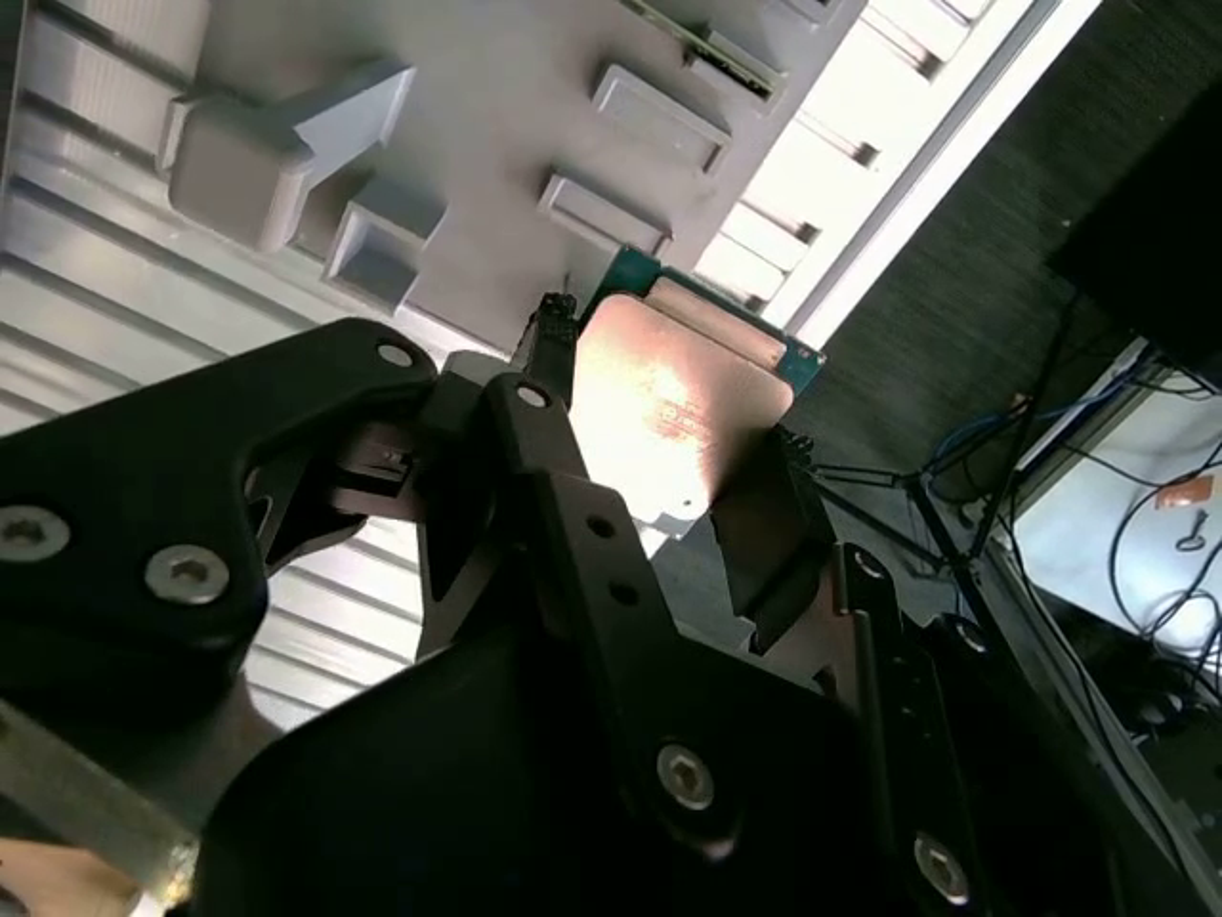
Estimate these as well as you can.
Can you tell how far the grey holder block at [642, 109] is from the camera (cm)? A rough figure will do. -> About 30 cm
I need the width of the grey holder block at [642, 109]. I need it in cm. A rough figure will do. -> About 2 cm
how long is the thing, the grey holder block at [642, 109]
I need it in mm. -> About 55 mm
